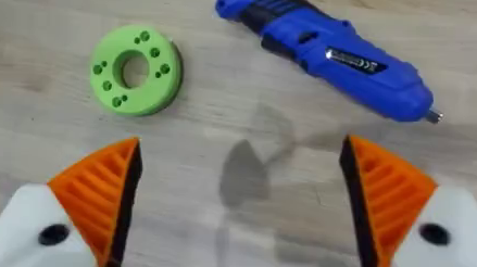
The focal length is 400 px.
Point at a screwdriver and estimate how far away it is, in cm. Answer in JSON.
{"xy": [327, 46], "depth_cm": 33.2}
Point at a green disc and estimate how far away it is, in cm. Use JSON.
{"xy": [135, 68], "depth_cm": 40.2}
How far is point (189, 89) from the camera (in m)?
0.393
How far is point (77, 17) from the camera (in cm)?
41.8
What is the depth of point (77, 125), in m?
0.412
